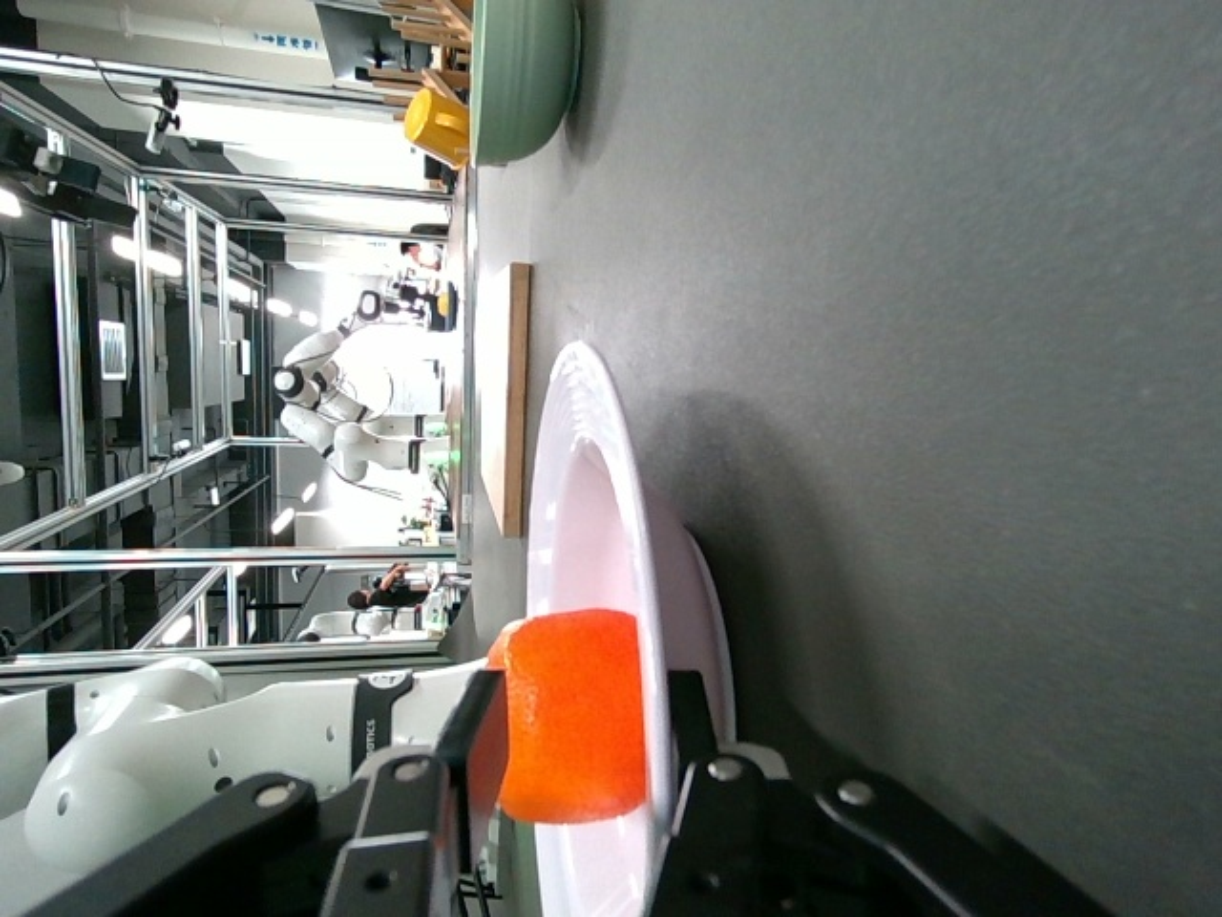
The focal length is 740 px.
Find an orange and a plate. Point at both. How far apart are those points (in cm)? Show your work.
Orange: at (571, 744), depth ~ 19.1 cm
Plate: at (583, 507), depth ~ 28.0 cm
Gap across the image ~ 5.6 cm
Depth gap = 28.0 - 19.1 = 8.9 cm
Distance = sqrt(gap across the image**2 + depth gap**2) = sqrt(5.6**2 + 8.9**2) = 10.5 cm
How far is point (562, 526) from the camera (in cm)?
29.3
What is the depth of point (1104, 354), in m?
0.090
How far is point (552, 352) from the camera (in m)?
0.493
